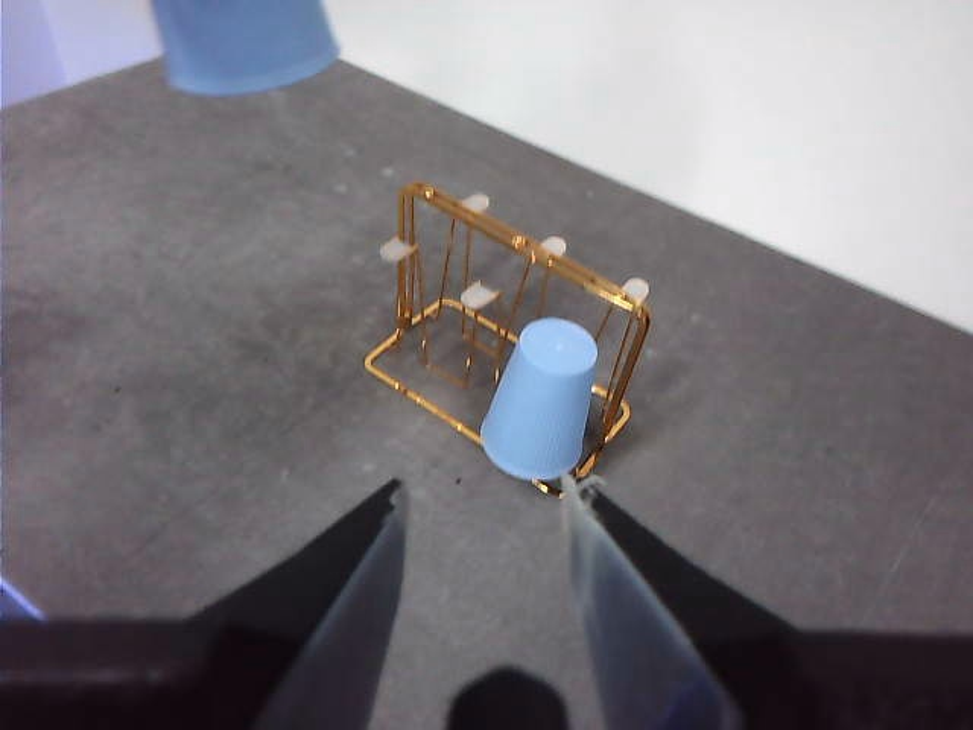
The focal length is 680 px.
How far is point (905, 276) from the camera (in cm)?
78.4
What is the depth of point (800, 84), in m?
0.72
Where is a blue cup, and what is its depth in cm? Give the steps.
Position in the image: (532, 429)
Edges: (524, 478), (552, 318)
Size in pixels = √((552 - 524)² + (478 - 318)²) = 162 px
Real size ≈ 12.5 cm
Distance = focal length × real size / size in pixels = 680 × 12.5 / 162 = 52.5 cm
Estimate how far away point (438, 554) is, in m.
0.52
